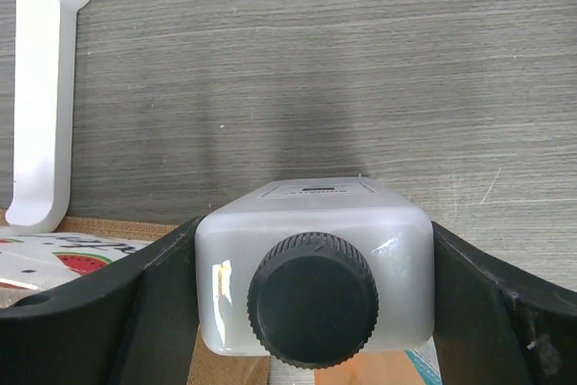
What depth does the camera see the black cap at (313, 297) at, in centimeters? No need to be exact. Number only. 10
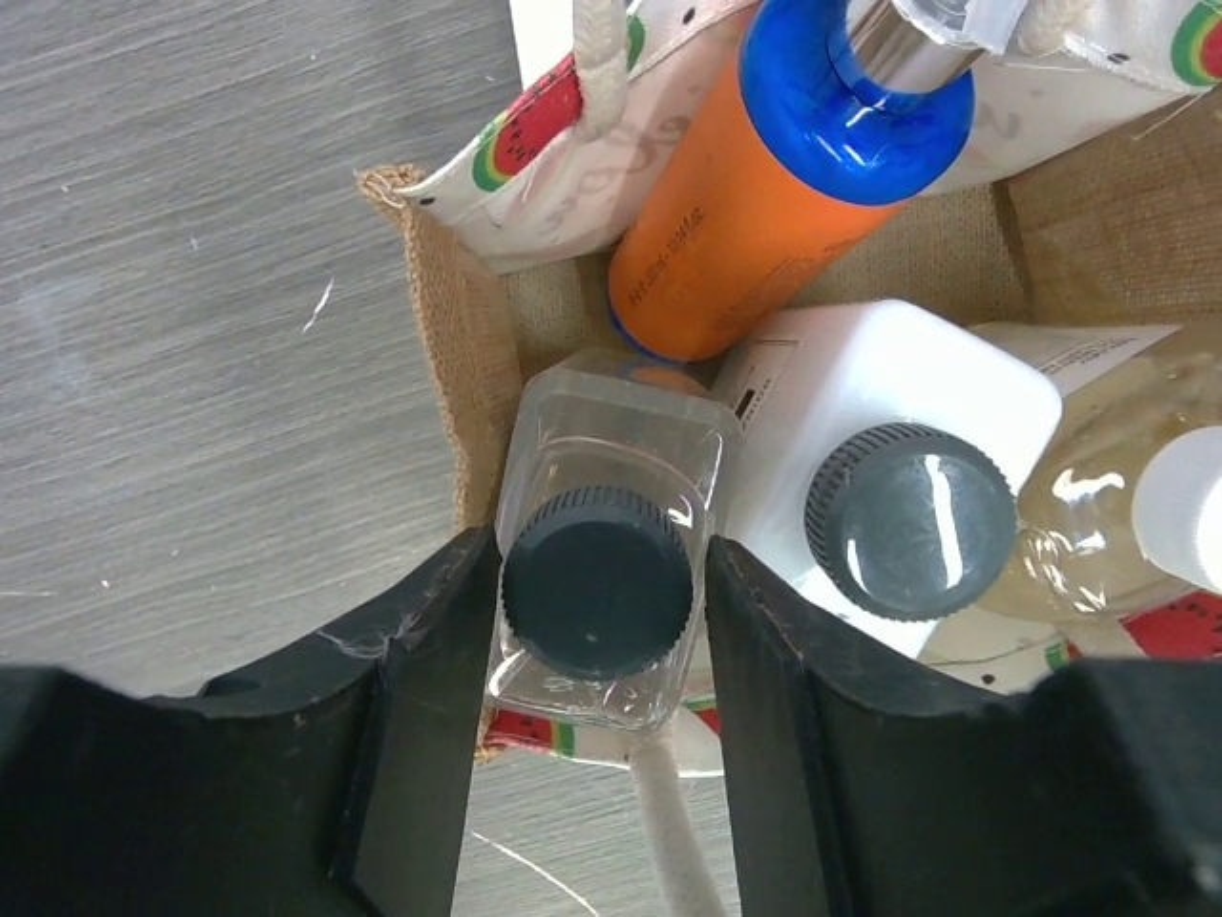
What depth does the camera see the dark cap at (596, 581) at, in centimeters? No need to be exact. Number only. 13
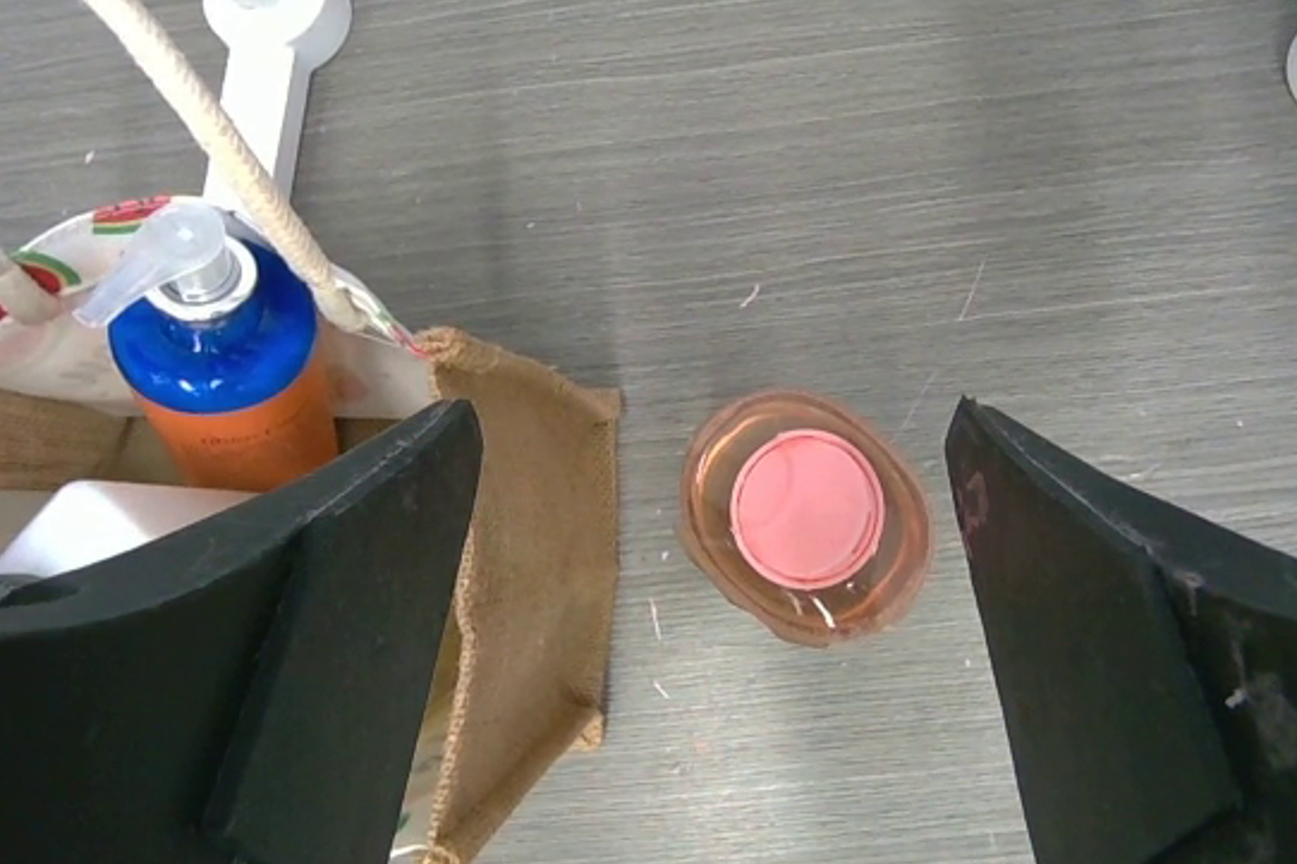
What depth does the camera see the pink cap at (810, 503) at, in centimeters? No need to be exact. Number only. 21
